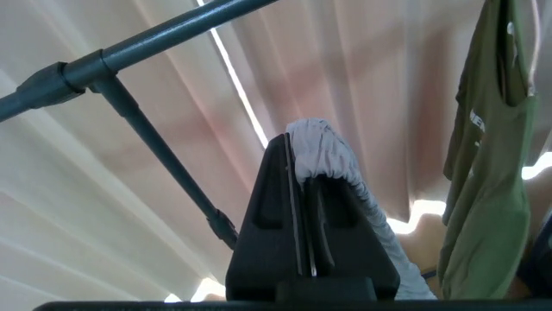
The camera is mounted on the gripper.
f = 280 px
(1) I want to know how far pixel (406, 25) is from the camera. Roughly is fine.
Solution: 21 in
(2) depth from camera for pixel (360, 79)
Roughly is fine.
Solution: 23 in
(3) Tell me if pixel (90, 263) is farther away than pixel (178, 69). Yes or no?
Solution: yes
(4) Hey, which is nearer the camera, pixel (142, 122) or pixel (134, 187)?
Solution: pixel (142, 122)
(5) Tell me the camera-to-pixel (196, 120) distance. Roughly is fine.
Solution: 23 in
